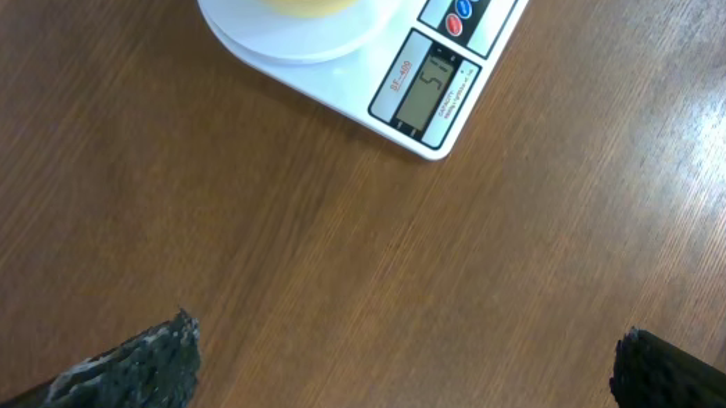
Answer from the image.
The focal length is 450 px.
Relative to where the jaws point in the wrist view, the pale-yellow bowl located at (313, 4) is 5.5 cm up.
The straight-line distance between the gripper tips and the display is 23.6 cm.
The gripper's remaining advance to be level with the pale-yellow bowl is 20.4 cm.
To bring the tool in line with the pale-yellow bowl, nudge it left.
